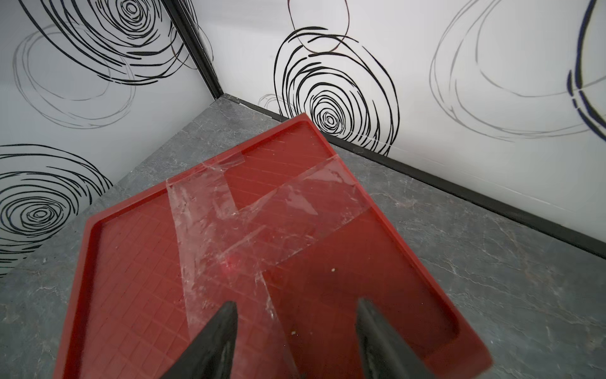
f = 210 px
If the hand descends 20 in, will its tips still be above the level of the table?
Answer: no
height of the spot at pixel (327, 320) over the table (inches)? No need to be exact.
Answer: about 9 in
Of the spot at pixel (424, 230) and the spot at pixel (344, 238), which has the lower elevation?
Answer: the spot at pixel (424, 230)
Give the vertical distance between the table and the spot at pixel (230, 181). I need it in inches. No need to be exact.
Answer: about 9 in
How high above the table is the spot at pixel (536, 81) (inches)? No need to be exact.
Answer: about 6 in
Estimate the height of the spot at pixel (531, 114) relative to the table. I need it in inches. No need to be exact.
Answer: about 5 in
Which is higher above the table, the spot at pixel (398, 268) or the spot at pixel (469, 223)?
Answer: the spot at pixel (398, 268)
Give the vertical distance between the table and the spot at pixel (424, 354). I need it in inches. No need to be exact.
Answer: about 9 in
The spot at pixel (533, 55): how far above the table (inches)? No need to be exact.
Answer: about 7 in
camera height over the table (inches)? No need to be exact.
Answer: about 14 in
